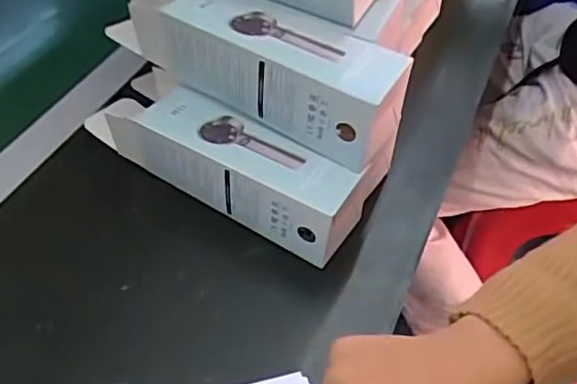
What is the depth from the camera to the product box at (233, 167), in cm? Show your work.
Opposite edges: (115, 102), (350, 233)
True span across the view ~ 20.1 cm
Apparent span = sqrt((350 - 115)**2 + (233 - 102)**2) = 269 px
Focal length ~ 590 px
Distance = focal length * true span / apparent span = 590 * 20.1 / 269 = 44.1 cm
